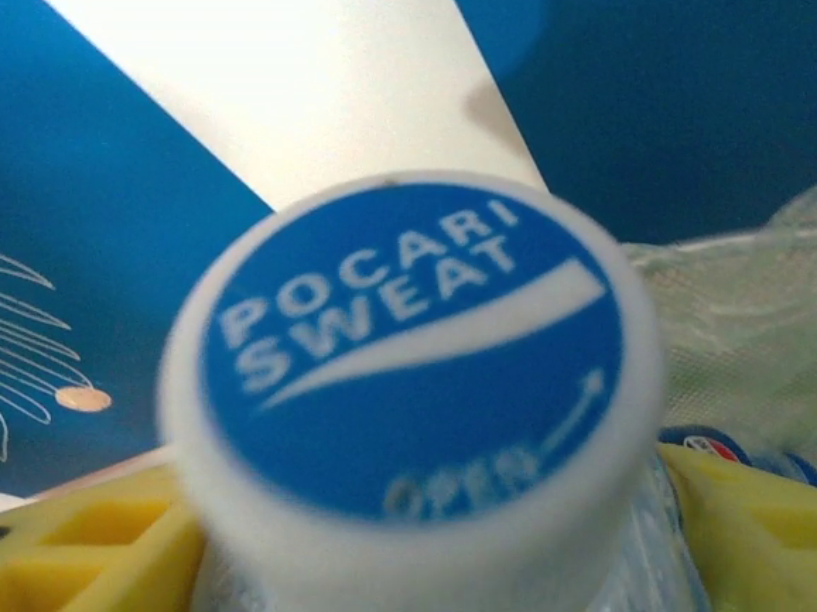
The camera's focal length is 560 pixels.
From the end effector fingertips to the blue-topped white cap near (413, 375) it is 1.6 in.
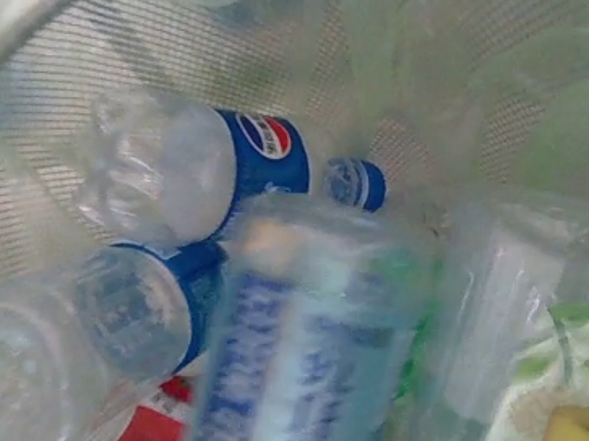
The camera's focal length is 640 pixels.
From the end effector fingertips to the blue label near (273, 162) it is 7.1 in.
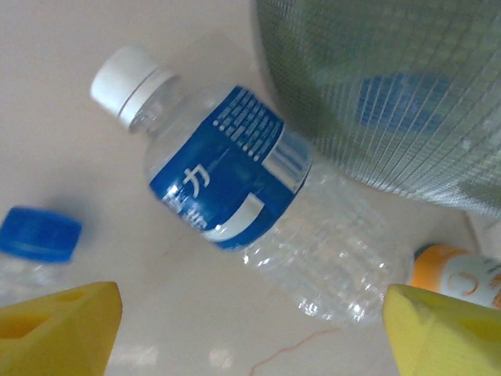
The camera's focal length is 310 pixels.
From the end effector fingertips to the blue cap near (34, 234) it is 3.9 in.
